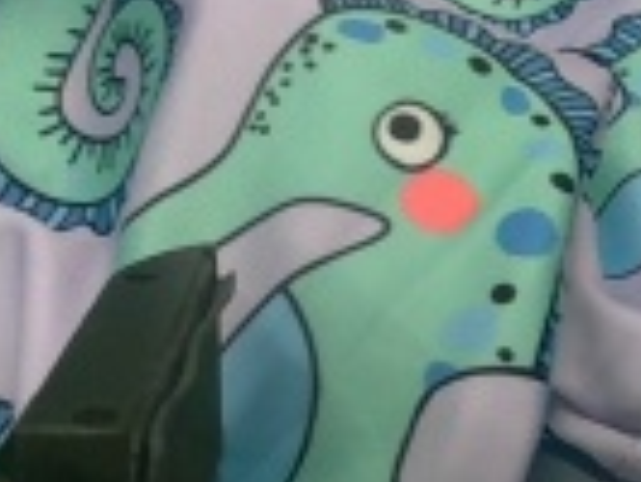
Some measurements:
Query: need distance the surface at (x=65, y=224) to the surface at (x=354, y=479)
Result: The 3D distance between the surface at (x=65, y=224) and the surface at (x=354, y=479) comes to 65 mm.
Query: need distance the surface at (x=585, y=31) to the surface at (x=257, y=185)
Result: The 3D distance between the surface at (x=585, y=31) and the surface at (x=257, y=185) comes to 93 mm.
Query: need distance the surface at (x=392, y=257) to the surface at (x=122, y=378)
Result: The 3D distance between the surface at (x=392, y=257) and the surface at (x=122, y=378) comes to 36 mm.
